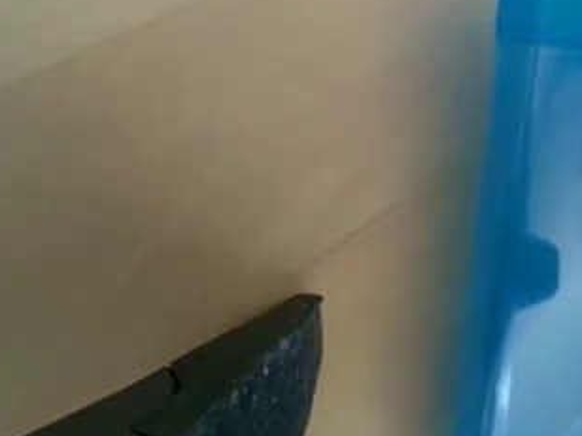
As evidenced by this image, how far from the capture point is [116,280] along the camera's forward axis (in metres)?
0.097

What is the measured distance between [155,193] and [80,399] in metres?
0.032

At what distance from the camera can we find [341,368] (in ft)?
0.371

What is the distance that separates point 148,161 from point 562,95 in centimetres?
7.0

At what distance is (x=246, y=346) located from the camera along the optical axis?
0.275 feet

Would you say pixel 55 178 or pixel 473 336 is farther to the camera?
pixel 473 336

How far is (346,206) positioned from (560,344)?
0.054 m

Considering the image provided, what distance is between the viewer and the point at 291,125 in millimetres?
103

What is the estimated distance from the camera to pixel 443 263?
4.67 inches

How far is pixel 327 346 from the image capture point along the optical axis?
11.1cm

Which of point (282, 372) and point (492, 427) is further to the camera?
point (492, 427)

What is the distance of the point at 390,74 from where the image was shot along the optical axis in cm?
10.9

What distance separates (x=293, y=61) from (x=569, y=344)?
0.079 m

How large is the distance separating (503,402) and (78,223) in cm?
8.4

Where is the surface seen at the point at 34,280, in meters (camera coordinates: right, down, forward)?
(-0.035, 0.009, 0.093)

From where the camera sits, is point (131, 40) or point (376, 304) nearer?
point (131, 40)

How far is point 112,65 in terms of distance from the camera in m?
0.093

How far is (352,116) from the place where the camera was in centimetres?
10.7

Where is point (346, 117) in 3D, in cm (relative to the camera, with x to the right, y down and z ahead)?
(1.0, -1.7, 10.7)

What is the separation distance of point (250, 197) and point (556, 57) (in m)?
0.057

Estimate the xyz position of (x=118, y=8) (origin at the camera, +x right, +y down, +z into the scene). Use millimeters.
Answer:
(-24, -30, 92)
